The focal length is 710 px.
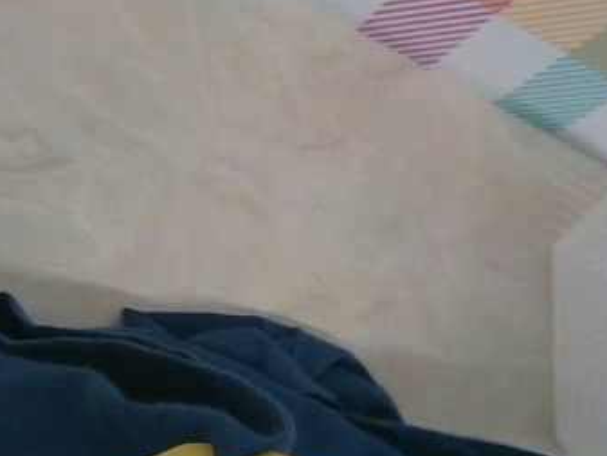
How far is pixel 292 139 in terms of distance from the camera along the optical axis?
1.777 feet

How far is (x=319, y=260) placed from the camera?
51.1 centimetres

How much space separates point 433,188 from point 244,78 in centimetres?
19.1

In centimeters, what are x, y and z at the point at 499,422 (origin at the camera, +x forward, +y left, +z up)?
(55.5, -14.6, -14.6)

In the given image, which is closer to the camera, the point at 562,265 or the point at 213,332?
the point at 213,332

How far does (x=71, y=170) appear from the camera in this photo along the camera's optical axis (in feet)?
1.380

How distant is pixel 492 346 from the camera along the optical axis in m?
0.582

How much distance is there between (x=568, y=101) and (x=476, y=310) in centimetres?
27.2

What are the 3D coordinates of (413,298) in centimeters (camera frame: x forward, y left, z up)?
(55.1, -8.2, -5.3)

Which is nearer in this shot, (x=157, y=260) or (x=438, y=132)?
(x=157, y=260)

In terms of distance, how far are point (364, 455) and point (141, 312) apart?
0.485ft

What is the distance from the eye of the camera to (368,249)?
544 millimetres

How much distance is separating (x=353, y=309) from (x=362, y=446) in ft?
0.441

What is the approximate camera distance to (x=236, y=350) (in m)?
0.414

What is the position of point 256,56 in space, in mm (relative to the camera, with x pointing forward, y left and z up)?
(553, 37, 134)

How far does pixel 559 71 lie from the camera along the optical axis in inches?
27.39

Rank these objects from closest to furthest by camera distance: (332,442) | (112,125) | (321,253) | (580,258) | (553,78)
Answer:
(332,442) → (112,125) → (321,253) → (580,258) → (553,78)

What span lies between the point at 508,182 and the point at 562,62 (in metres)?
0.123

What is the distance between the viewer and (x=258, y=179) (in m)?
0.506

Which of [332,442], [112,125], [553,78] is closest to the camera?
[332,442]

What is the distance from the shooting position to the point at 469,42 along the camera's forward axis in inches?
26.17

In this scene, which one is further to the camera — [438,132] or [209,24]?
[438,132]

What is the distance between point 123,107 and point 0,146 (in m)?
0.091
